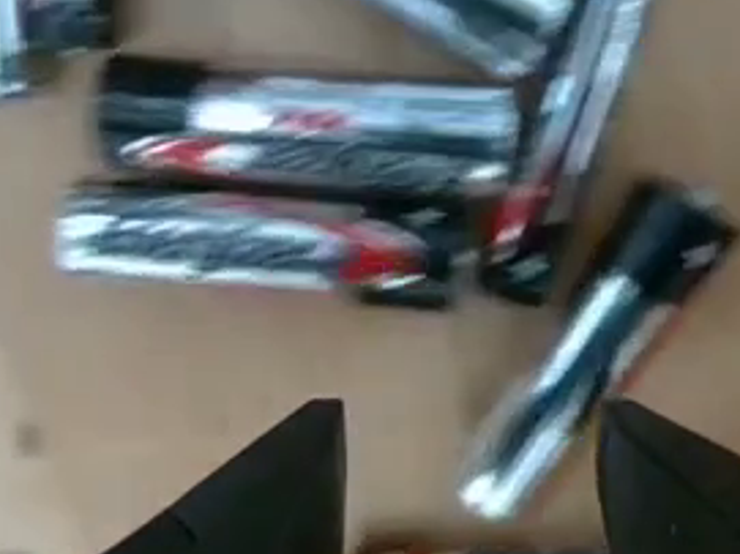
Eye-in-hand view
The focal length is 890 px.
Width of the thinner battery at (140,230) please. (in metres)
~0.011m
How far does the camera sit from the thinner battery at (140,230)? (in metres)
~0.109m
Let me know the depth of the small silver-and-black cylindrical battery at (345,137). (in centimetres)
~10.5cm
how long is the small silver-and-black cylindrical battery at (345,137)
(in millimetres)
~50mm
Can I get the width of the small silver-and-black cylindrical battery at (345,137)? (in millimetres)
~14mm
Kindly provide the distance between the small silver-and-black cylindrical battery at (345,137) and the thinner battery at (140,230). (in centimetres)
~2.8cm
